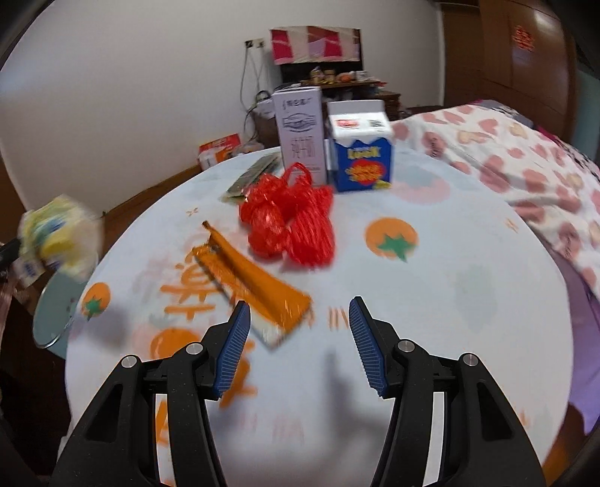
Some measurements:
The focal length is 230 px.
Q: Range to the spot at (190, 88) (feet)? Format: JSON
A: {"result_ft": 4.6}
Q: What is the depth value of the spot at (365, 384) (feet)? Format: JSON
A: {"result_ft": 0.4}
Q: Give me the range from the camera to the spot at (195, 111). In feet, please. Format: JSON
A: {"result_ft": 5.1}
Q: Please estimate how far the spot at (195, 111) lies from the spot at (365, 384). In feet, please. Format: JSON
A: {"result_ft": 6.8}
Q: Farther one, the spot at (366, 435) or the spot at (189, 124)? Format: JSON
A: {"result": "spot at (189, 124)"}
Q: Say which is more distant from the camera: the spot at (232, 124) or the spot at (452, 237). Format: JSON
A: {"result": "spot at (232, 124)"}
